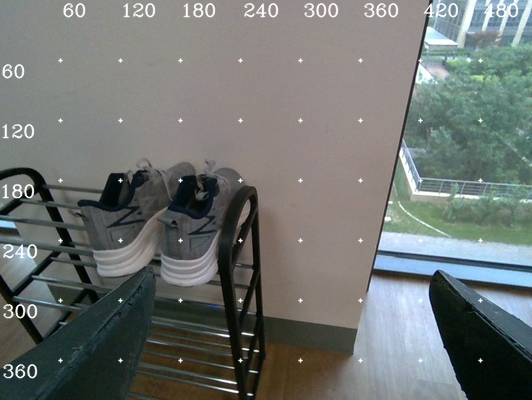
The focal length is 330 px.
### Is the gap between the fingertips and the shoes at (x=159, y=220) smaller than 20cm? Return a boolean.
False

